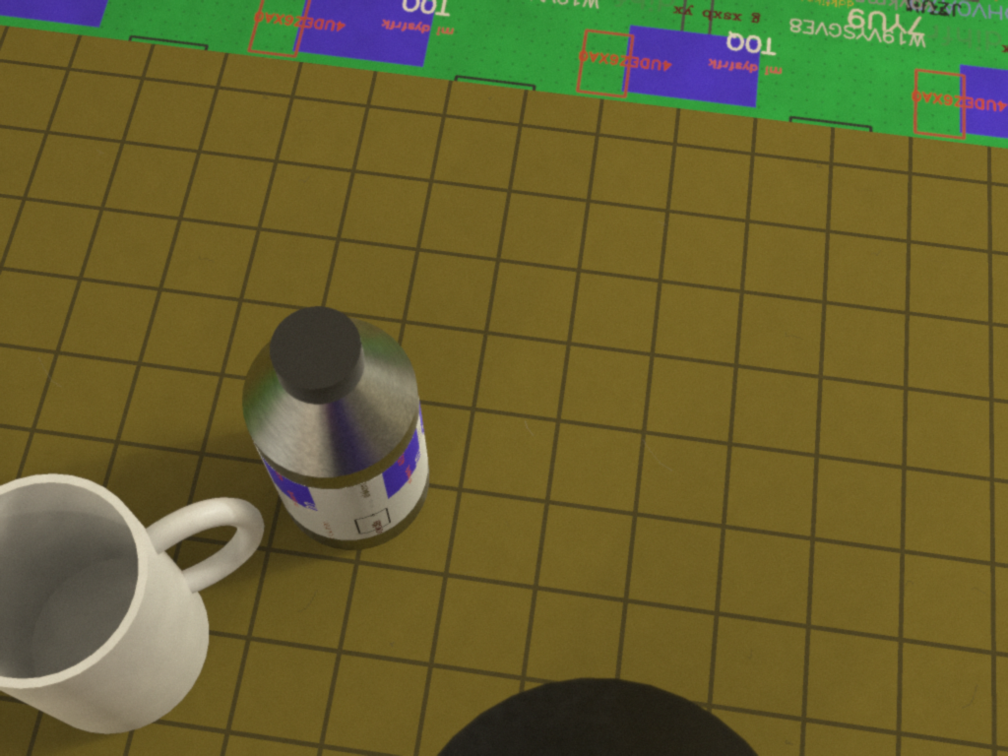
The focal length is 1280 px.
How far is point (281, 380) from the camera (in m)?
0.422
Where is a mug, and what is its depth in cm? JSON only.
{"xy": [91, 594], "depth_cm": 51.7}
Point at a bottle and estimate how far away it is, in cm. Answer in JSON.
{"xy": [339, 427], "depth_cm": 43.5}
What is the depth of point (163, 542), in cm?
44.3
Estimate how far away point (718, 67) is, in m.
1.411
